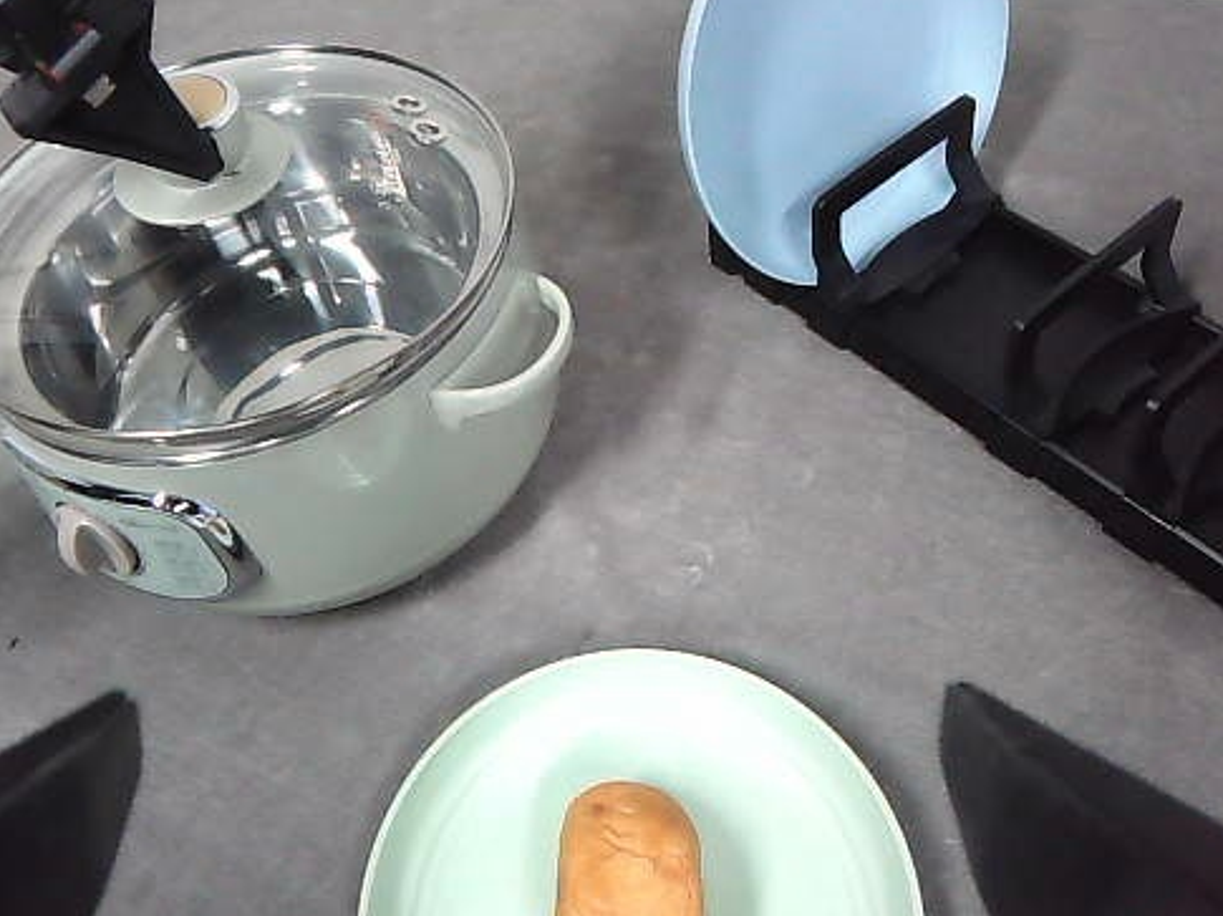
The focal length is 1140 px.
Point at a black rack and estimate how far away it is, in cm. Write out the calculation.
Pixel: (1093, 377)
Edges: (1009, 464), (1177, 221)
Apparent span = √((1177 − 1009)² + (464 − 221)²) = 295 px
Real span ≈ 12.9 cm
Depth = focal length × real span / apparent span = 1140 × 12.9 / 295 = 49.9 cm
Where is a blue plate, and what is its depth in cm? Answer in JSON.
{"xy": [848, 13], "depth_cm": 54.9}
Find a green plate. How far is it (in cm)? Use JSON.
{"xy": [813, 907], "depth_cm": 41.1}
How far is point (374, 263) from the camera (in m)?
0.581
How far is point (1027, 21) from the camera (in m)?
0.698
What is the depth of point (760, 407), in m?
0.558
